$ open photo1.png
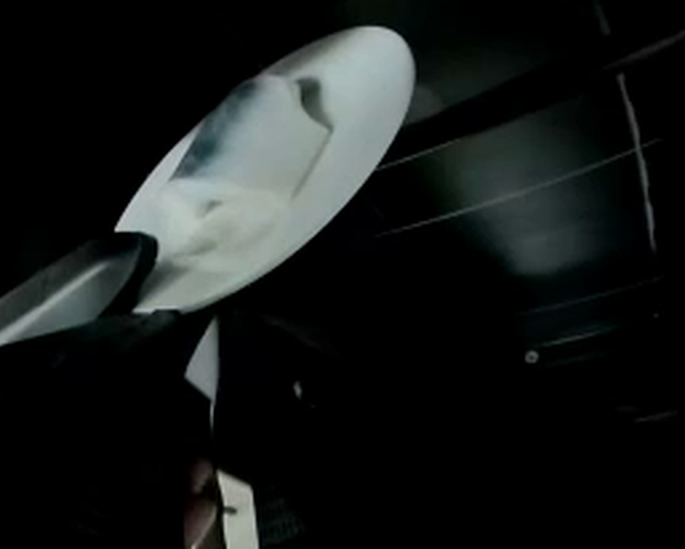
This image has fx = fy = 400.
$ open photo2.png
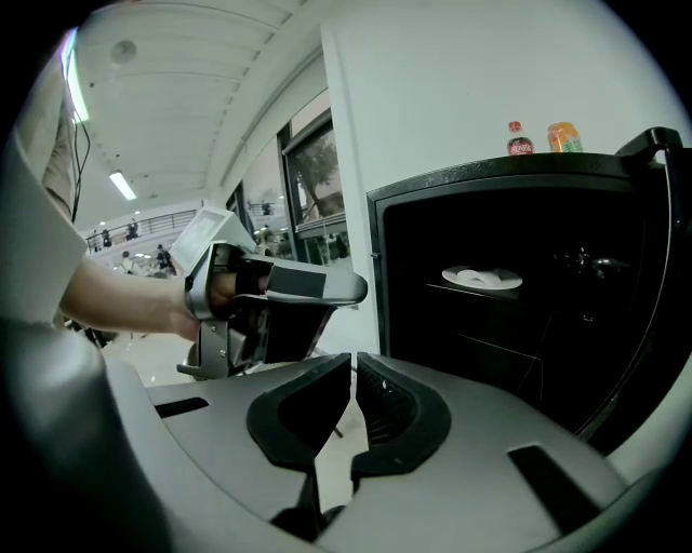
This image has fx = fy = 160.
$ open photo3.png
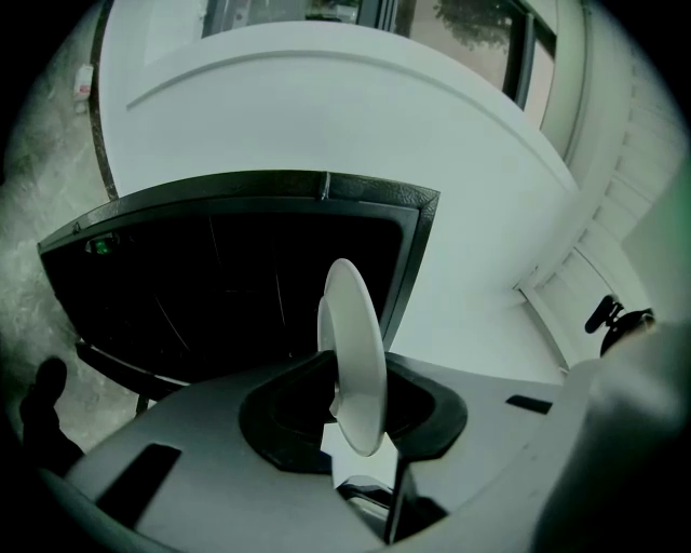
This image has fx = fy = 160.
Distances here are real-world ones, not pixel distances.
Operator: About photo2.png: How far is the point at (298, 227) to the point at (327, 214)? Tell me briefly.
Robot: Approximately 34.7 centimetres.
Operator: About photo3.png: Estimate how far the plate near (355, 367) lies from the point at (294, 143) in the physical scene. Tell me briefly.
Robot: Approximately 46.5 centimetres.
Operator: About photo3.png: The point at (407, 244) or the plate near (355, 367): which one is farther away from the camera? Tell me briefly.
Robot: It would be the point at (407, 244).
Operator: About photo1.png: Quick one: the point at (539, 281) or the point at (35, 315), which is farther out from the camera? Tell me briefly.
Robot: The point at (539, 281) is more distant.
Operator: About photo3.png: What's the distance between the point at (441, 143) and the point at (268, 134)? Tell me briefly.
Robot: About 46.2 centimetres apart.
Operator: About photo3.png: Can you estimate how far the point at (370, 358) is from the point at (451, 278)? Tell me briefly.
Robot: ~83.5 centimetres
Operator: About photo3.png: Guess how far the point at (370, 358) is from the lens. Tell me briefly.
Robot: It's 8.7 centimetres away.
